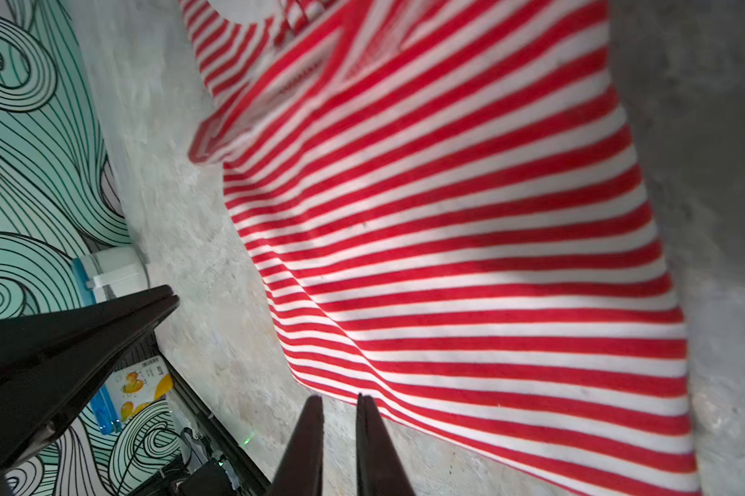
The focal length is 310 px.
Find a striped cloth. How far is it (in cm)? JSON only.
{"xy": [437, 206], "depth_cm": 11.8}
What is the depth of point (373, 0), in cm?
11.1
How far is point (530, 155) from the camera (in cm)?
9.6
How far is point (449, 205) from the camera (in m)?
0.115
